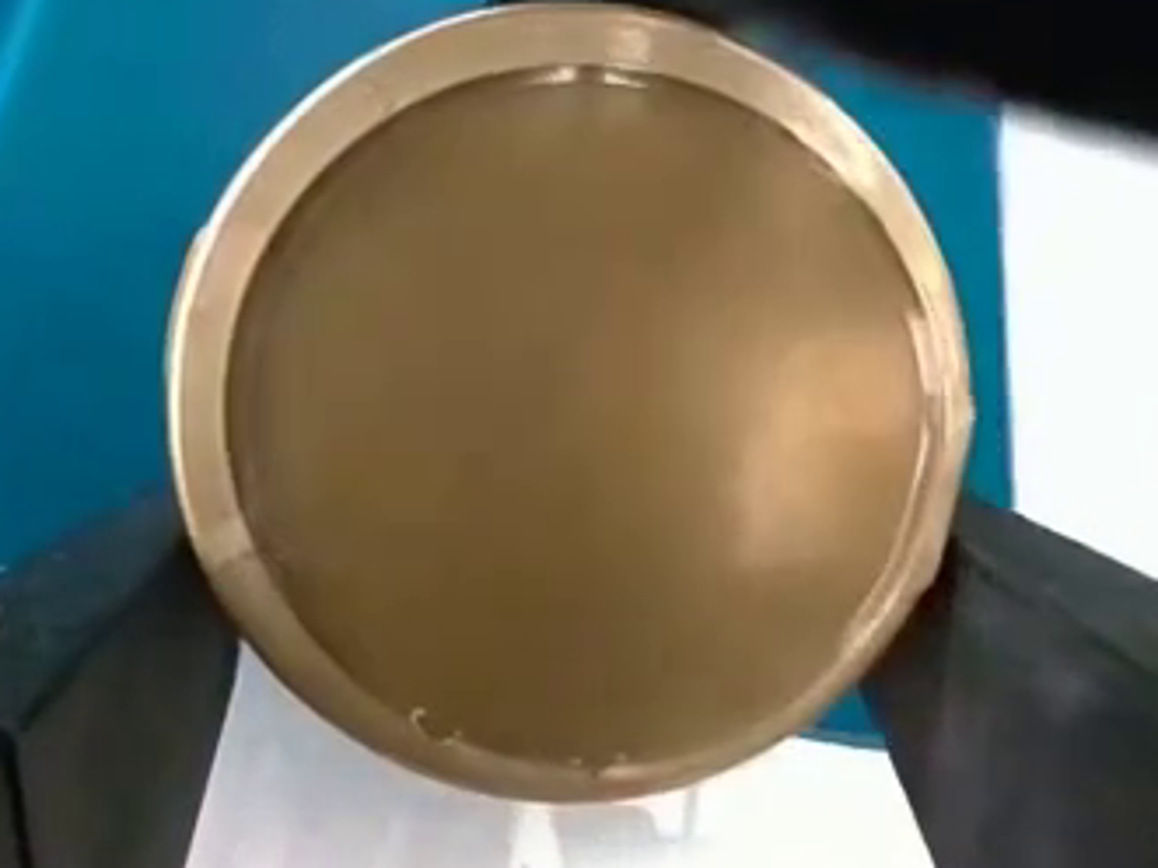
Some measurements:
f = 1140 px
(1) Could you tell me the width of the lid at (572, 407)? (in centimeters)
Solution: approx. 6.0 cm
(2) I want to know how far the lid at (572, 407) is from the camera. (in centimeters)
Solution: approx. 8.7 cm
